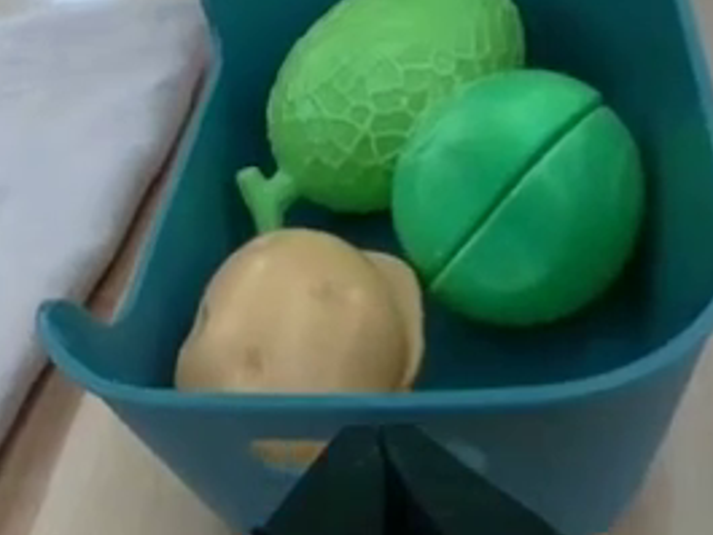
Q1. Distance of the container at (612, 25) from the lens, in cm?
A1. ~19.8 centimeters

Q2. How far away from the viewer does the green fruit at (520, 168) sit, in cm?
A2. ~16.2 centimeters

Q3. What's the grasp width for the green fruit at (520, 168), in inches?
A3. ~1.9 inches

